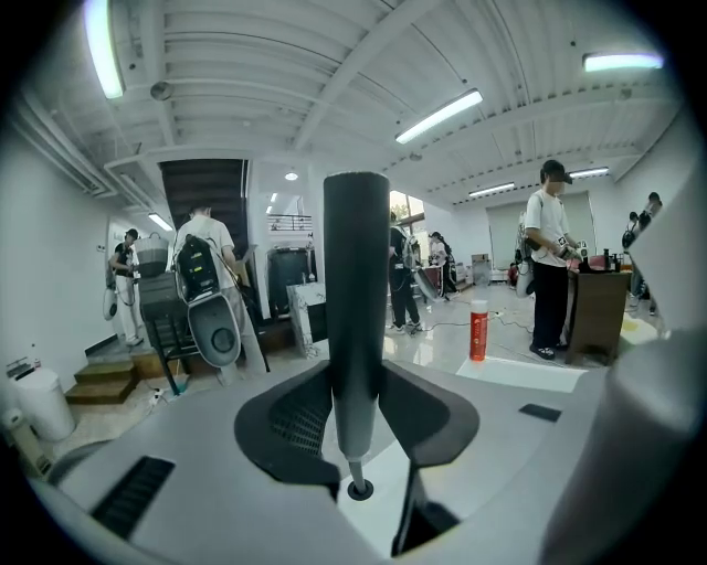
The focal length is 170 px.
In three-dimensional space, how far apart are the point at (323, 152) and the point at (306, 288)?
308.3 centimeters
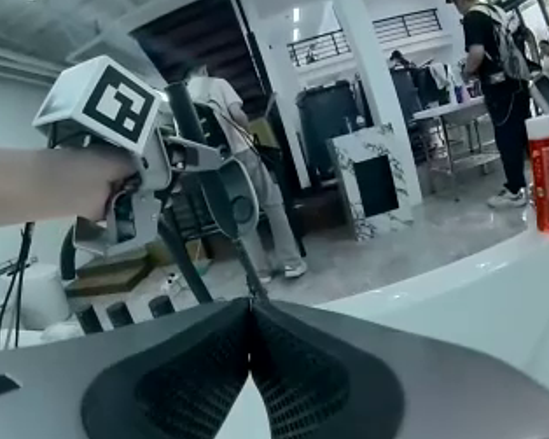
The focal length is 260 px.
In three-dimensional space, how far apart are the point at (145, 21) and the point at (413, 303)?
442.7 centimeters
